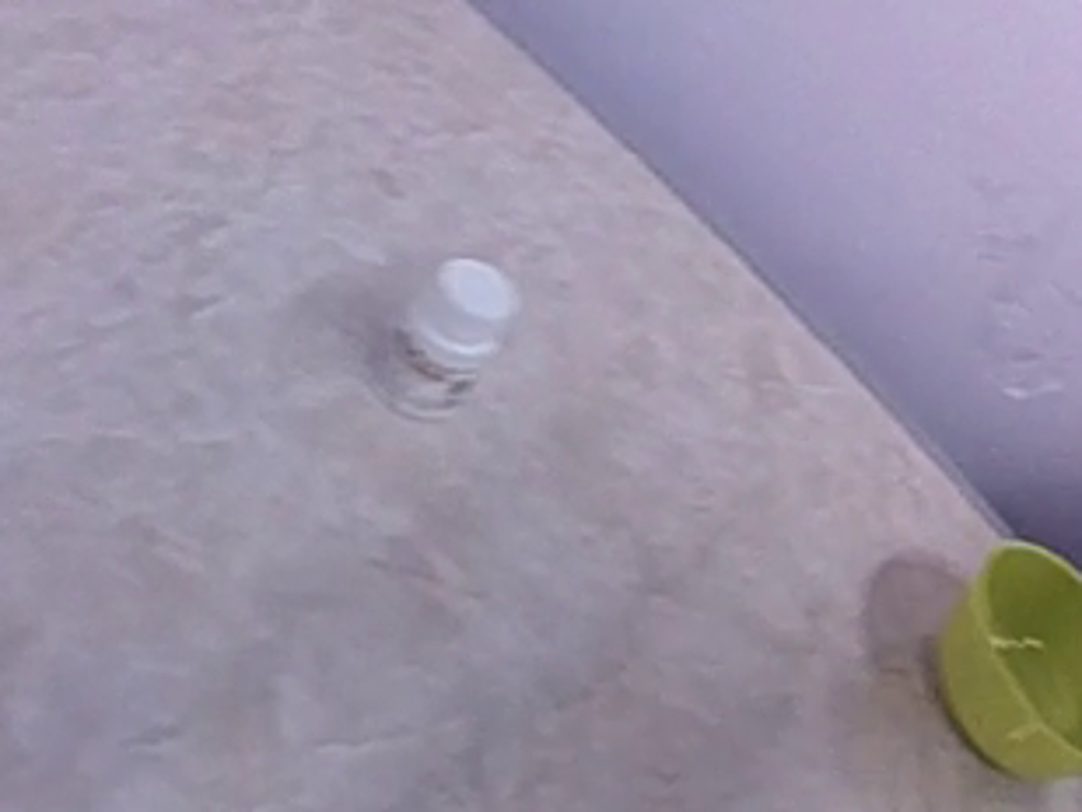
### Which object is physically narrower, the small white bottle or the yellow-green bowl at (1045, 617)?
small white bottle

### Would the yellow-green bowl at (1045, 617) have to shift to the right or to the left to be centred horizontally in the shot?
left

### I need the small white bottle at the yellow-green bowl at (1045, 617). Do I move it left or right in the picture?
right

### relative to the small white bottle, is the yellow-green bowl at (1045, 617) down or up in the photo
down

